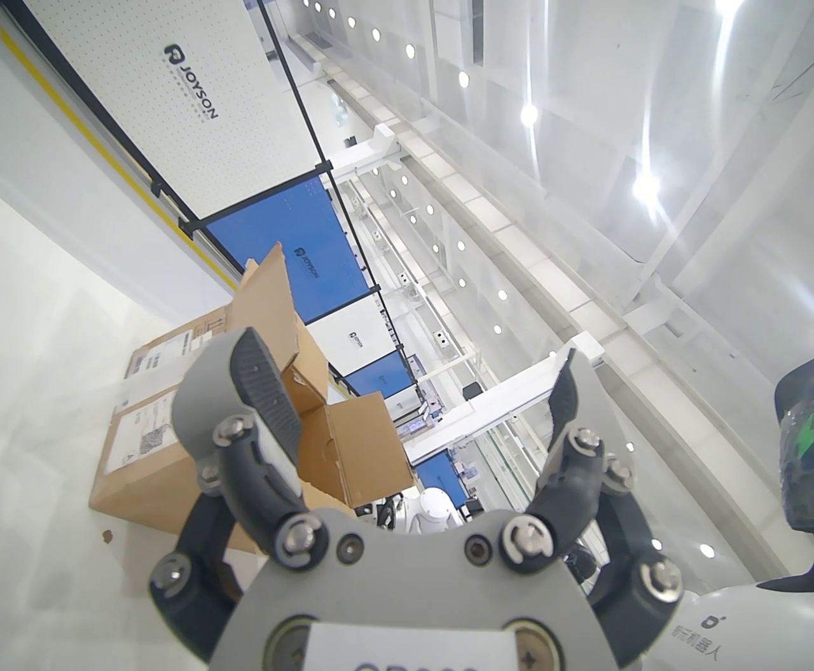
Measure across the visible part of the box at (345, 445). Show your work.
Physical size ≈ 20.1 cm
Edges: (330, 405), (367, 503)
Size in the image = √((367 - 330)² + (503 - 405)²) = 105 px
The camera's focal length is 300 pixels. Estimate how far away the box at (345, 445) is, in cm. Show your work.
Distance = focal length · physical size / size in the image = 300 · 20.1 / 105 = 57.4 cm
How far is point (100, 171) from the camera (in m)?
1.519
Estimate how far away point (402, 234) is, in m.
8.135
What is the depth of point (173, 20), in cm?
138.5
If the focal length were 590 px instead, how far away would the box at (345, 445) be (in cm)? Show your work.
Distance = focal length · physical size / size in the image = 590 · 20.1 / 105 = 112.9 cm
